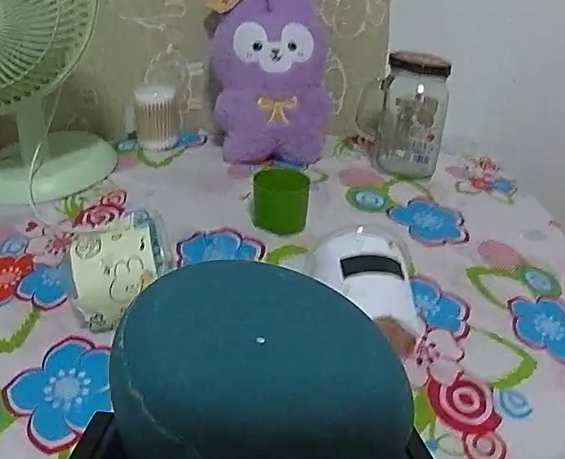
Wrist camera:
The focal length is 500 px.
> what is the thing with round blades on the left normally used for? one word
cooling
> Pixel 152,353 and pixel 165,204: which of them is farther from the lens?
pixel 165,204
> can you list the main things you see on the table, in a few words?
fan, cotton swabs, purple plush toy, glass jar, green cup, small packages
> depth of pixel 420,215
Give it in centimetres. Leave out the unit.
50.7
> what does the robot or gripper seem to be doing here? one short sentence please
it seems to be reaching toward or handling small items on a table.
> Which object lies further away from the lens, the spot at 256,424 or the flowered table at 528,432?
flowered table
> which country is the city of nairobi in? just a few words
it's in kenya
